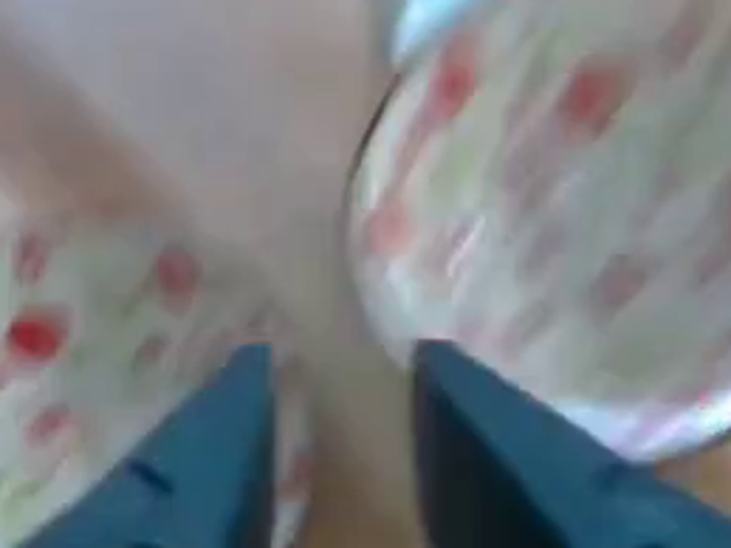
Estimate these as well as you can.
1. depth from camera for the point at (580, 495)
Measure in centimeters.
7.2 cm
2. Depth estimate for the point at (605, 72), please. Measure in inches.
10.5 in
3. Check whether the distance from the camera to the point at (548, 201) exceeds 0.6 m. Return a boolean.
False
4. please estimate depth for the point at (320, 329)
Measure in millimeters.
286 mm
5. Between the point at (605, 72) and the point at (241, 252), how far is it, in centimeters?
12.3 cm
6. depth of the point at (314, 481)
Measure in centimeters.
27.1 cm
